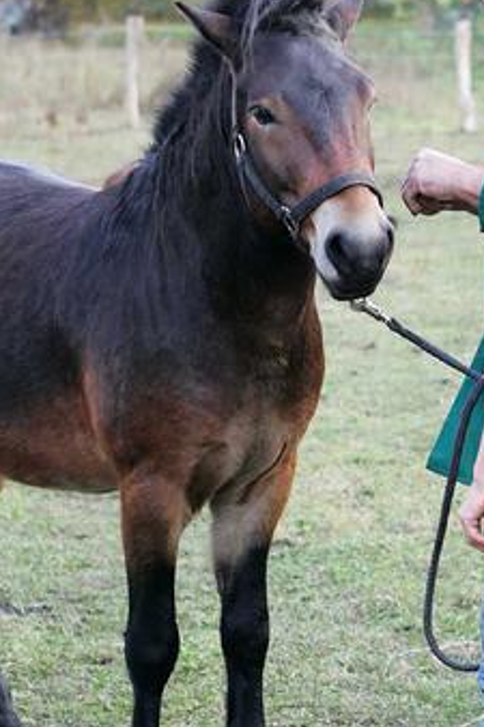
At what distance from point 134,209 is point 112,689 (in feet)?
5.31

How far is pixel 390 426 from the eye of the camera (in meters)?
7.74

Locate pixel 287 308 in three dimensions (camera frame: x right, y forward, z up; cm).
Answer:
(10, 363, 13)

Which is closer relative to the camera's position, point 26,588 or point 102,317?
point 102,317

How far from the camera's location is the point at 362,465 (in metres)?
7.11

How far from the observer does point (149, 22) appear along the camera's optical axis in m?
36.5

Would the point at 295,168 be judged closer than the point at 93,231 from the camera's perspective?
Yes

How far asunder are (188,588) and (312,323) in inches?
81.5

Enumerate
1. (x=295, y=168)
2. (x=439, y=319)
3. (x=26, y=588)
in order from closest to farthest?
(x=295, y=168)
(x=26, y=588)
(x=439, y=319)

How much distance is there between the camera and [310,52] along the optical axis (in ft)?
11.2

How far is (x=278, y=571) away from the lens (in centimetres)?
579

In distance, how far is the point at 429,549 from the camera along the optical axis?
19.4 feet

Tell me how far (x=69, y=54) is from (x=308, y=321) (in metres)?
18.9

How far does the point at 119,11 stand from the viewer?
3832 centimetres

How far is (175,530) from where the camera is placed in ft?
12.2

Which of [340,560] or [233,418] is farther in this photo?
[340,560]

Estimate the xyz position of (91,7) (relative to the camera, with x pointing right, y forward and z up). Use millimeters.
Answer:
(-3701, 38967, 8758)

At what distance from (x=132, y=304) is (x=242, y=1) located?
2.47 ft

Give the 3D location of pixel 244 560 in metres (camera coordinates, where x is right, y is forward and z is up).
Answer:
(0.01, 3.94, -0.49)

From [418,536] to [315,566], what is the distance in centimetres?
49

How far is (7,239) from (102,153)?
1402cm

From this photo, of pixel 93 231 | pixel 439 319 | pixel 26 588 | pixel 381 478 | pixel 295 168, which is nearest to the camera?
pixel 295 168

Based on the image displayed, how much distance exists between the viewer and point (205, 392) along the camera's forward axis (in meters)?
3.62
